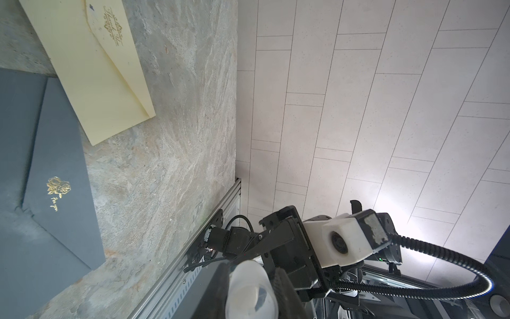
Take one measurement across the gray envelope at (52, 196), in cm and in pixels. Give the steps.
Actual size ≈ 22.2 cm
Edge pixels: (52, 78), (52, 297)
Size in pixels = 297 - 78 = 219 px
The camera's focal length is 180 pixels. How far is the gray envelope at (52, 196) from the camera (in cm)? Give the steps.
Depth = focal length * actual size / size in pixels = 180 * 22.2 / 219 = 18.2 cm
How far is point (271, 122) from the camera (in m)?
0.70
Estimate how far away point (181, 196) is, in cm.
41.1
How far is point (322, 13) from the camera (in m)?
0.54
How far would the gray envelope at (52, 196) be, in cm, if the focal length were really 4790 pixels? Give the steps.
Depth = focal length * actual size / size in pixels = 4790 * 22.2 / 219 = 485.6 cm
